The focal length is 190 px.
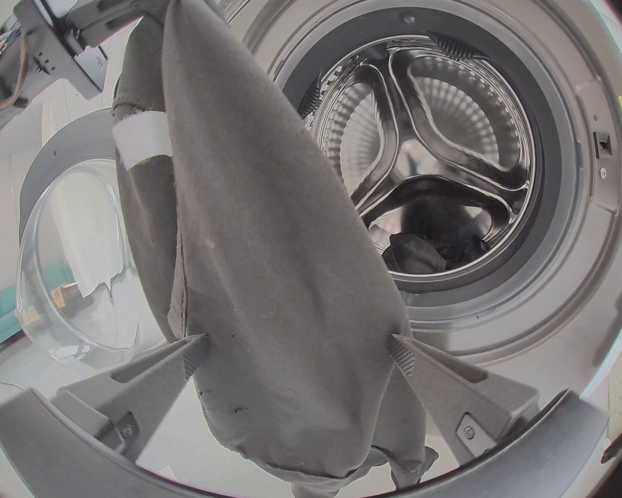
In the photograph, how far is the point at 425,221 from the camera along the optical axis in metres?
0.397

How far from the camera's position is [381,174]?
0.406 metres

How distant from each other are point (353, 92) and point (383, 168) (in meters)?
0.193

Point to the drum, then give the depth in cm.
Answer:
(450, 123), 29.3 cm

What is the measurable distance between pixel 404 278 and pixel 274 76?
0.959 ft

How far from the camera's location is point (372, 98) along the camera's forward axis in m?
0.350

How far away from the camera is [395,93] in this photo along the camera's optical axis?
31.5cm

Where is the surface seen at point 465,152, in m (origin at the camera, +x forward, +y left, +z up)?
(0.301, -0.308, 0.184)

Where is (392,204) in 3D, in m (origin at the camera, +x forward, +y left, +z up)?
(0.431, -0.190, 0.101)

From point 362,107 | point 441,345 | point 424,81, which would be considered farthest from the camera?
point 362,107

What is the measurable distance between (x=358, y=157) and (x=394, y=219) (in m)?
0.169

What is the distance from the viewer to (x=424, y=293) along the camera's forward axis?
0.719 feet

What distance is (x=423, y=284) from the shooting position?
23.3 centimetres

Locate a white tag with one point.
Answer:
[142,138]

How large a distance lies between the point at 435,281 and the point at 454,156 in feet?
0.874

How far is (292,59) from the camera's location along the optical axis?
0.464 ft

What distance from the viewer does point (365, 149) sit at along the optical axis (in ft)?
1.334

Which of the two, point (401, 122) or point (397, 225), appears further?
point (397, 225)

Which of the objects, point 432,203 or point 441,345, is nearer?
point 441,345
